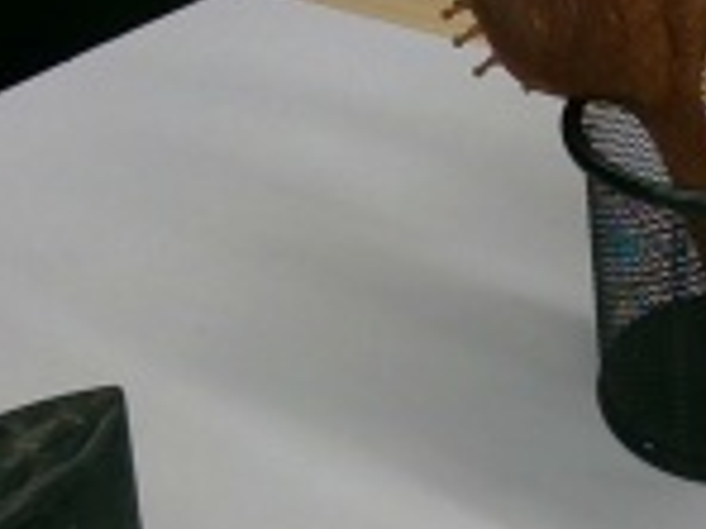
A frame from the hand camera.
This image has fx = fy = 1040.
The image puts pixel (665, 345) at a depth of 261 millimetres.
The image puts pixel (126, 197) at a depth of 475 millimetres.
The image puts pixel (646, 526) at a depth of 273 millimetres.
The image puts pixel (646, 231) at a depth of 242 millimetres.
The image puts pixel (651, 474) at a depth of 287 millimetres.
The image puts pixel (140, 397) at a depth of 363 millimetres.
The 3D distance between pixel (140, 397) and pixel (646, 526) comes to 177 millimetres.
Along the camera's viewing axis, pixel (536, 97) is 488 millimetres out.
